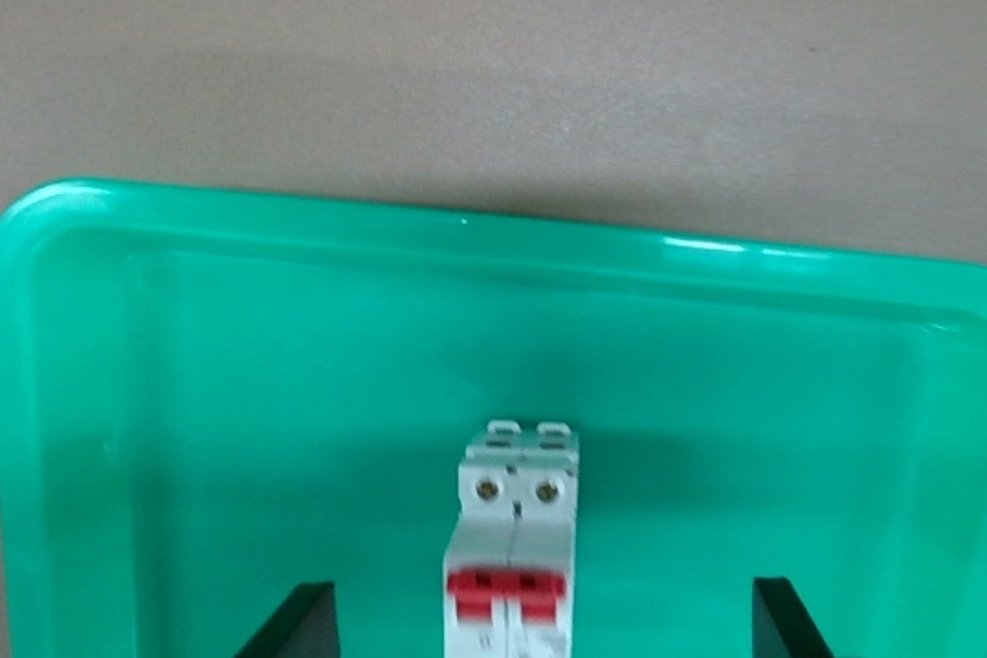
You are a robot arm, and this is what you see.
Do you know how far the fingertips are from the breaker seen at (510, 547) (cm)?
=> around 3.6 cm
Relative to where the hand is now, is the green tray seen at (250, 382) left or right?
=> left
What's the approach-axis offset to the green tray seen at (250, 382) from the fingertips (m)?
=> around 0.092 m
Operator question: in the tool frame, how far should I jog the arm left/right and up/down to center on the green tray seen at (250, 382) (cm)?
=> left 10.9 cm and up 3.3 cm
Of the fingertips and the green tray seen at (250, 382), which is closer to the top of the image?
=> the green tray seen at (250, 382)
